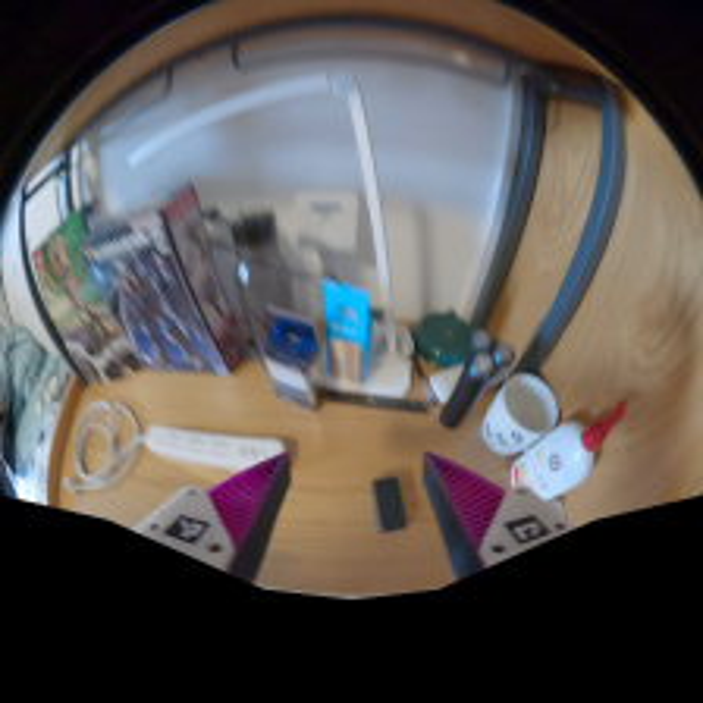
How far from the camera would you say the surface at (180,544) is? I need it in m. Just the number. 0.057
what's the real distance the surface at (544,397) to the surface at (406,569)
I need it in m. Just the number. 0.296
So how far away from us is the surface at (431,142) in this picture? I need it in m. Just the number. 0.309
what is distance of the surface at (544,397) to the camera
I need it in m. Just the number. 0.316
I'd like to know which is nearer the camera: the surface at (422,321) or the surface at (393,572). surface at (393,572)
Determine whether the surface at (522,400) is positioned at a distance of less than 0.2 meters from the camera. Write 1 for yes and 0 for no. 0
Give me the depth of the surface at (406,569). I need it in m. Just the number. 0.243
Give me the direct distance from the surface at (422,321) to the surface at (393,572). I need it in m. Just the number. 0.403
